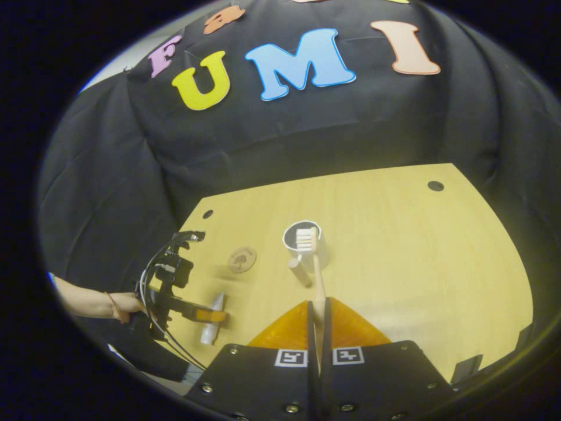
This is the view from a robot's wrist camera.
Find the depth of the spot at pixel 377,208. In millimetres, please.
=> I'd say 469 mm.
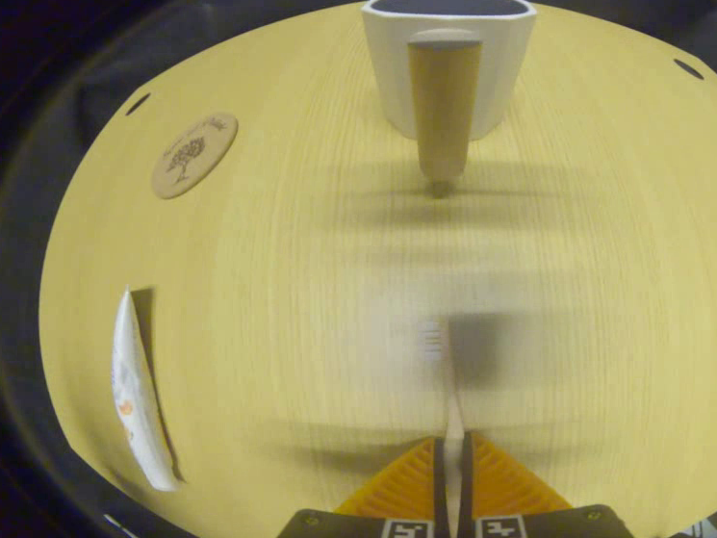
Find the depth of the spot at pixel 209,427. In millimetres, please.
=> I'd say 157 mm.
